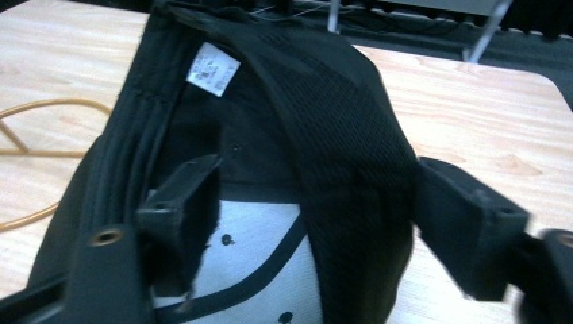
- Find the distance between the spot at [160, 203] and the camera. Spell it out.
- Seven centimetres.
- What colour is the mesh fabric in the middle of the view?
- black
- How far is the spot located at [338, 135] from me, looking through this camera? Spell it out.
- Nine centimetres.
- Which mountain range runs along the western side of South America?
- the Andes
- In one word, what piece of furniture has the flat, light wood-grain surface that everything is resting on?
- table
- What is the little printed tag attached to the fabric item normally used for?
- showing product or care information
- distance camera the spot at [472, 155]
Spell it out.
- Twenty-eight centimetres.
